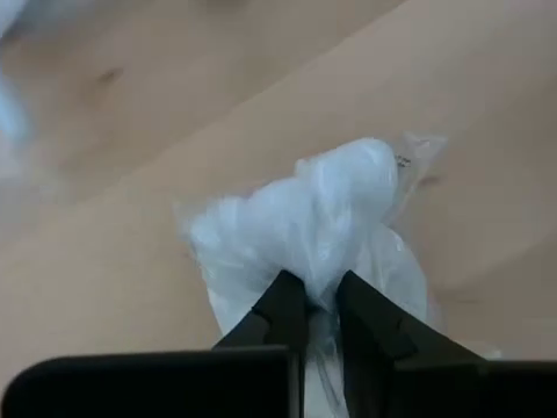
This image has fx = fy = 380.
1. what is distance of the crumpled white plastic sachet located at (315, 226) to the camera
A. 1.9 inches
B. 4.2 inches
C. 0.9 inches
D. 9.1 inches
B
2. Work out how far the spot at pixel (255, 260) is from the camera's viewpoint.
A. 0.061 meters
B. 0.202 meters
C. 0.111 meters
C
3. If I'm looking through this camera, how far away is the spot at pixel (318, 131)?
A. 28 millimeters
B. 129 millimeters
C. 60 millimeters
B
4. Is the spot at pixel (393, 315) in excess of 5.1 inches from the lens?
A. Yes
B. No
B
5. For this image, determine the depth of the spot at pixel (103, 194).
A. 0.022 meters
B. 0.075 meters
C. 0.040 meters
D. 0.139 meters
D
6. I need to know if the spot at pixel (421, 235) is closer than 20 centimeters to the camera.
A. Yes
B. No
A
